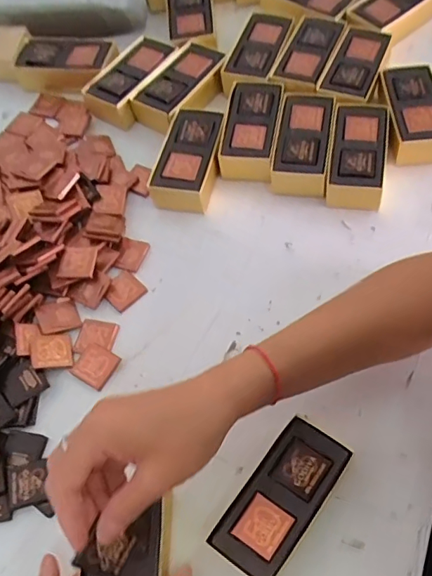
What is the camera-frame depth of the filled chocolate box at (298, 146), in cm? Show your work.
Edges: (305, 95), (294, 196)
Physical size across the view ≈ 10.6 cm
Size in pixels = √((305 − 294)² + (196 − 95)²) = 102 px
Focal length ≈ 480 px
Depth = focal length × physical size / size in pixels = 480 × 10.6 / 102 = 49.9 cm
